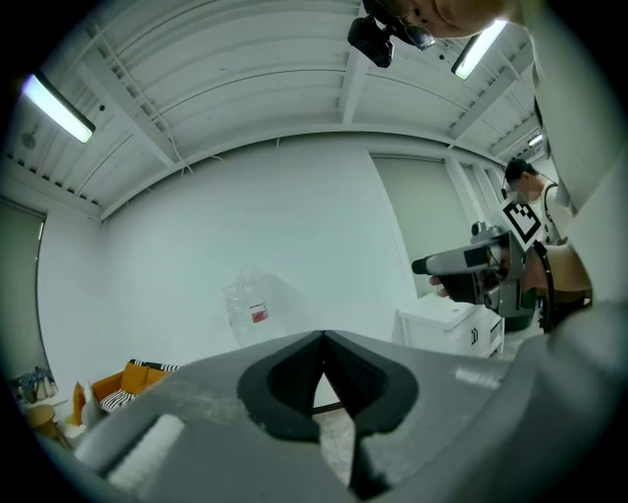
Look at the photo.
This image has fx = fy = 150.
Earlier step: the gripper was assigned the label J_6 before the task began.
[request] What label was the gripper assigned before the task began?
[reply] J_6
[request] Give the depth of point (403,174) relative to the camera. [feet] Just the number.
[reply] 5.2
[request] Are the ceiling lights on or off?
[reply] The ceiling lights are on.
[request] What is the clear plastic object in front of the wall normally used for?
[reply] It is a bottle, normally used for holding water or another drink.
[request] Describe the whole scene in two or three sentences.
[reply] A wide fisheye view shows a white-walled room with a beamed white ceiling and bright strip lights, with gripper jaws at the bottom of the view. A clear plastic bottle is in front of the wall, and an orange seat with cushions is at the lower left. On the right, a hand holds a device with a black and white square marker near it, and a person with dark hair is in the background.
[request] what depth is the translucent bottle at (250,309) at
[feet] Just the number.
[reply] 2.7
